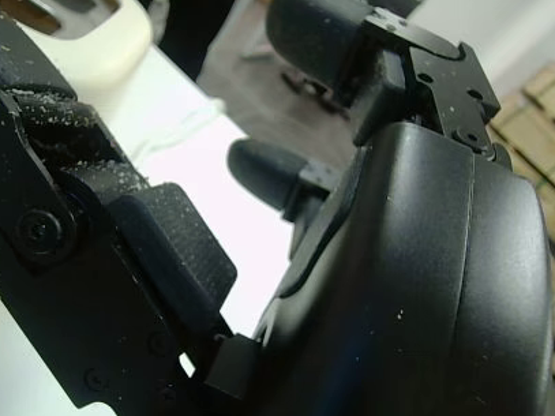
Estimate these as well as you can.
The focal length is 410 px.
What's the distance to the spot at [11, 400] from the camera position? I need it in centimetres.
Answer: 21.0 cm
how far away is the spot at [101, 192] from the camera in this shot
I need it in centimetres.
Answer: 6.5 cm
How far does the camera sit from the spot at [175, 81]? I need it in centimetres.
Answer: 59.3 cm
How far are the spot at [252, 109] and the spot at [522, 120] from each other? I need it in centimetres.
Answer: 181.0 cm
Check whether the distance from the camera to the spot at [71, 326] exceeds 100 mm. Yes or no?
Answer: no
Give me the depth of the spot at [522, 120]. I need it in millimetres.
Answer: 2825 mm
